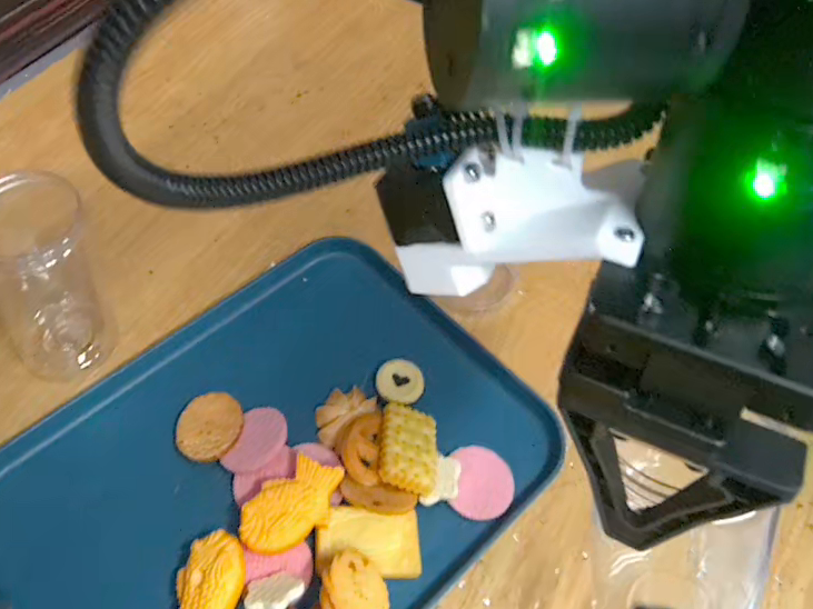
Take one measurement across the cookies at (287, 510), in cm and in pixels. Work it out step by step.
Physical span ≈ 6.2 cm
Endpoints: (247, 547), (337, 467)
Span in the image = √((337 - 247)² + (547 - 467)²) = 120 px
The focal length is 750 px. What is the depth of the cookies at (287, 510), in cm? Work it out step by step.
Depth = focal length × physical span / span in the image = 750 × 6.2 / 120 = 38.8 cm
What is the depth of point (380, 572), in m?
0.40
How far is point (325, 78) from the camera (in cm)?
69.6
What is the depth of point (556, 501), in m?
0.43
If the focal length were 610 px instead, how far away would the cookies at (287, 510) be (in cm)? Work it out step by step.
Depth = focal length × physical span / span in the image = 610 × 6.2 / 120 = 31.5 cm
